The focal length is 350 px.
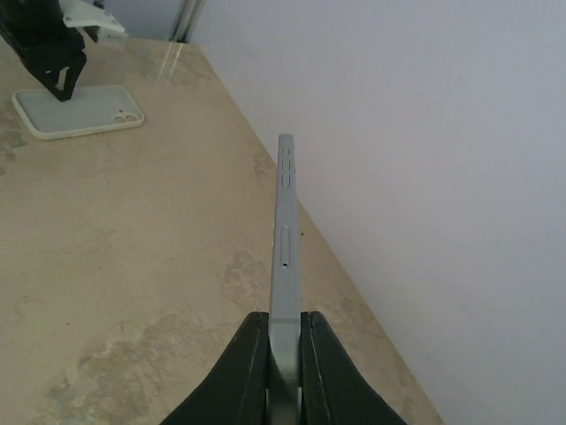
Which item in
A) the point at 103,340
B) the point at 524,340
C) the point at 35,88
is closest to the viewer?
the point at 103,340

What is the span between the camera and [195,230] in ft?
1.580

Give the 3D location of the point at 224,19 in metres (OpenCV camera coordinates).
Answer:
(-0.112, -0.361, 0.651)

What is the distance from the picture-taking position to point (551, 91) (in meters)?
0.354

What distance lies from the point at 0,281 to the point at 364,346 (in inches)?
18.59

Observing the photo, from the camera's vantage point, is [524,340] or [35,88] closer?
[524,340]

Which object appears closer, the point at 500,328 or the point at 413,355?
the point at 500,328

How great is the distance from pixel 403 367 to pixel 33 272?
0.532 meters

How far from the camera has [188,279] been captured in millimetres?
438

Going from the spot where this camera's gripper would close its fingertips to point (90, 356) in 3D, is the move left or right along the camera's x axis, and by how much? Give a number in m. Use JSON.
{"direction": "left", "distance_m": 0.191}

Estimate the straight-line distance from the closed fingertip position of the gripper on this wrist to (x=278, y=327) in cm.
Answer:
1.3

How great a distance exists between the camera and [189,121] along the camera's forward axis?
0.589 metres

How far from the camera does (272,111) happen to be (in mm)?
626

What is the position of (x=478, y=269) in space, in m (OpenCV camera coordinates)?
(0.255, 0.077, 0.449)

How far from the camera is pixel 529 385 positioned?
1.451ft

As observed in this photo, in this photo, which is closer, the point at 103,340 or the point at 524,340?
the point at 103,340

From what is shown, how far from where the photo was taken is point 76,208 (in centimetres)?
40.9

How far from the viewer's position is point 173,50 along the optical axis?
26.39 inches

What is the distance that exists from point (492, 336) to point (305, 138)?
15.74 inches

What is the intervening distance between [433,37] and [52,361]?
54.0 cm

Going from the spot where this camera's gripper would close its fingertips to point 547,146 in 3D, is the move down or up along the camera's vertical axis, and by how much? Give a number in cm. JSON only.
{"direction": "up", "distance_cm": 10.2}

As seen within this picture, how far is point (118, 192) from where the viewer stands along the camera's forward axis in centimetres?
44.9

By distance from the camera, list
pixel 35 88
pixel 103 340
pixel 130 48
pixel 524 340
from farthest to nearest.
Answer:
pixel 130 48 > pixel 35 88 > pixel 524 340 > pixel 103 340

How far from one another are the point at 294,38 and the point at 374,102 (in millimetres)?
179

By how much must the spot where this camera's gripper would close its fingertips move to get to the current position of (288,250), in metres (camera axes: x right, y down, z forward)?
(0.001, -0.021, 0.012)

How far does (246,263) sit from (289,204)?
0.381 metres

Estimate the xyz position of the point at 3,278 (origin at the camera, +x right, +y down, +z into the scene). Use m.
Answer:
(-0.273, 0.066, 0.334)
